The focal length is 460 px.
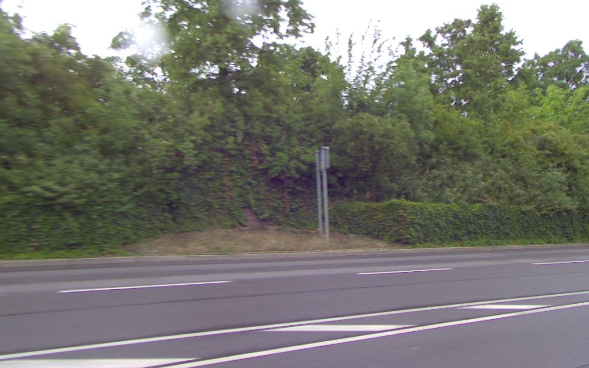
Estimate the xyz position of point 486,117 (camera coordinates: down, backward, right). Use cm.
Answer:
(-303, -2247, 912)

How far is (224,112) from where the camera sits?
15587mm

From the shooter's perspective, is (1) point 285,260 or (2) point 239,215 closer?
(1) point 285,260

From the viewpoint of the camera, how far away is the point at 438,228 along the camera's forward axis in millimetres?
16711

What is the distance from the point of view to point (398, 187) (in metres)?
17.4

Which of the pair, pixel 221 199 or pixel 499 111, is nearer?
pixel 221 199

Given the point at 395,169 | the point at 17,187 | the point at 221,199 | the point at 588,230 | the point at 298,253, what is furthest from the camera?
the point at 588,230

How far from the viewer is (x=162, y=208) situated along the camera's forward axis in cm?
1390

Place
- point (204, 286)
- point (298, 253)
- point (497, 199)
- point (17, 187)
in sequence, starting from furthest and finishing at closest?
point (497, 199) → point (298, 253) → point (17, 187) → point (204, 286)

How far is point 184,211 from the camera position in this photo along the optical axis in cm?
1422

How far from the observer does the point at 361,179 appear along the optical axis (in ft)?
58.4

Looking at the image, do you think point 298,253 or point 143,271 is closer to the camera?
point 143,271

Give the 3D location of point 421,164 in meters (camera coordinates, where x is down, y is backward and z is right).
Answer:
(-0.75, -18.74, 5.07)

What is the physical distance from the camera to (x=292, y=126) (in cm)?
1651

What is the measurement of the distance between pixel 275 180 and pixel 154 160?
14.6 ft

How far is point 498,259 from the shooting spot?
41.9 feet

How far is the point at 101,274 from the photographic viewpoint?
877 centimetres

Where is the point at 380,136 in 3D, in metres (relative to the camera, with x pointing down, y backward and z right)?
(-1.56, -16.13, 2.96)

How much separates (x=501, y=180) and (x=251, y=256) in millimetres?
11576

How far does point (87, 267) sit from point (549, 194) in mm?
18310

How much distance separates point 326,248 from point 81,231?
6.78 metres

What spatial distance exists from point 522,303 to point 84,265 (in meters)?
8.43

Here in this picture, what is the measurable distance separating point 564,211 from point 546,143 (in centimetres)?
339
